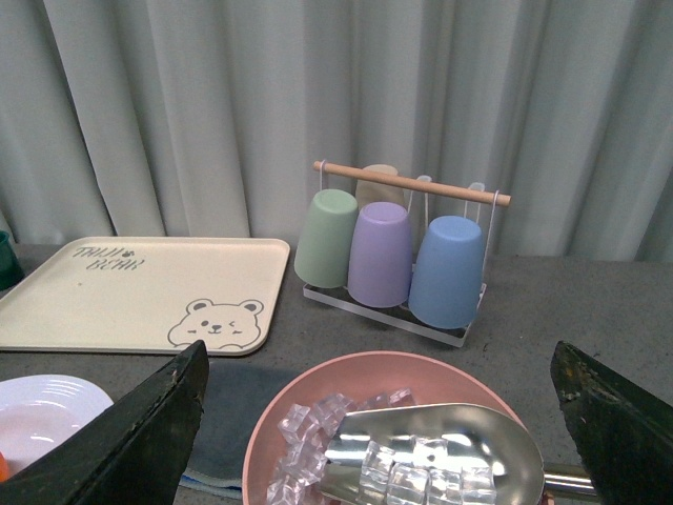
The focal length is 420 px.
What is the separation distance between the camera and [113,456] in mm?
65

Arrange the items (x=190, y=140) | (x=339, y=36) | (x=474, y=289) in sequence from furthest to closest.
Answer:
(x=190, y=140)
(x=339, y=36)
(x=474, y=289)

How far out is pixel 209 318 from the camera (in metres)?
0.556

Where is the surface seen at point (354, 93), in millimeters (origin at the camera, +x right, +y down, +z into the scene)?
(26, -240, 610)

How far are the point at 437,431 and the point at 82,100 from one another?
61.4 centimetres

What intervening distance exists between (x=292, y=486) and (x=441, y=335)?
0.270m

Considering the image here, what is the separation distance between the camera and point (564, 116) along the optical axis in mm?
603

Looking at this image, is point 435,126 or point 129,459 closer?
point 129,459

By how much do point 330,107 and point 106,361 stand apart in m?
0.439

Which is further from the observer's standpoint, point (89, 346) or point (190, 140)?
point (190, 140)

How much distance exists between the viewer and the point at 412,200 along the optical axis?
0.550m

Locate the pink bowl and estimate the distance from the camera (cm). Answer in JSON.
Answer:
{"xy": [306, 395], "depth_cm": 34.0}

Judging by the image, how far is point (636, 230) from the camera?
656 mm

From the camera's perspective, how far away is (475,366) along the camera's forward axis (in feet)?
1.583

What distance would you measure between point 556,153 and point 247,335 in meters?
0.524

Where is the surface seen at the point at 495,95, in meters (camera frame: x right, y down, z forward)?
(0.221, -0.226, 0.578)

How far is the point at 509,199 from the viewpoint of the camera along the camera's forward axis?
452mm

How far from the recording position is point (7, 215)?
0.727m

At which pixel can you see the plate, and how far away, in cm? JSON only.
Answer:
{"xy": [53, 404], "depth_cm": 42.0}
